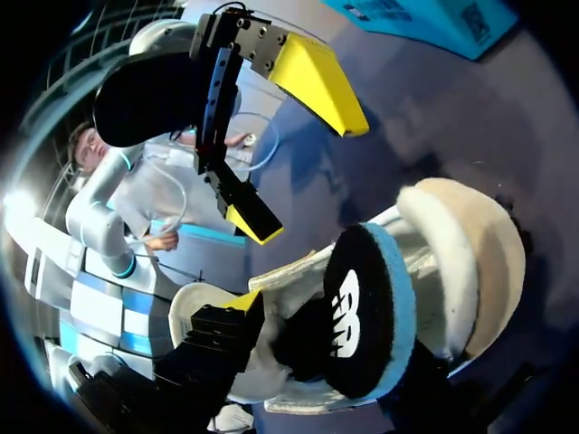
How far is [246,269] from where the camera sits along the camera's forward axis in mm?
489

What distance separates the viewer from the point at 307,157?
13.60 inches

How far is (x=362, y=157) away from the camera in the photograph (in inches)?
8.67

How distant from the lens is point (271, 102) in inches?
68.98

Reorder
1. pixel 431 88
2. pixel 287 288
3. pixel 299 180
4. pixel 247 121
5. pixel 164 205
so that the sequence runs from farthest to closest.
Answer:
pixel 247 121, pixel 164 205, pixel 299 180, pixel 431 88, pixel 287 288

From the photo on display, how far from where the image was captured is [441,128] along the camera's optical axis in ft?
0.422

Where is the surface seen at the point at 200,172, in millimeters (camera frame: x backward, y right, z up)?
(-140, -85, 42)

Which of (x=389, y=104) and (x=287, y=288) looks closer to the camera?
(x=287, y=288)

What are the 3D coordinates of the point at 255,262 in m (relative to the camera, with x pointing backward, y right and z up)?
(-0.442, -0.112, -0.096)

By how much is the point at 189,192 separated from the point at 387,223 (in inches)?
28.48

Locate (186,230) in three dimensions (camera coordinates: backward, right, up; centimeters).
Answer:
(-200.8, -139.6, -9.2)

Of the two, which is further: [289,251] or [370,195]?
[289,251]

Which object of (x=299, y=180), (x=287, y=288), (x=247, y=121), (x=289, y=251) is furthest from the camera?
(x=247, y=121)

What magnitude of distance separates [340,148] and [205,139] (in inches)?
7.68

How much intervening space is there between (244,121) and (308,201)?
1675 millimetres

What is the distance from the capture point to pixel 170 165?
22.77 inches

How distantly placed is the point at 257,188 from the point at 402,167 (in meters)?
0.486

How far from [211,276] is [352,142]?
2155 mm

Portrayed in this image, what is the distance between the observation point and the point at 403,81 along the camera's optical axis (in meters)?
0.171

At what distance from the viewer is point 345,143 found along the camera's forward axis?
0.255 metres

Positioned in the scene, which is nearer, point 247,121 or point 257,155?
point 257,155

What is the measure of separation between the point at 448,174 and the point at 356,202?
0.361 feet

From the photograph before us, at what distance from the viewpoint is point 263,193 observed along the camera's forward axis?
0.517 m
